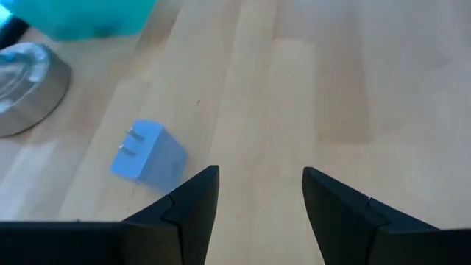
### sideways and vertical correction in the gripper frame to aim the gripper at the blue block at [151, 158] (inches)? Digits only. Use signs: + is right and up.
(-2.9, -0.8)

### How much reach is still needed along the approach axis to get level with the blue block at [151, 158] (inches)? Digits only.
2.4

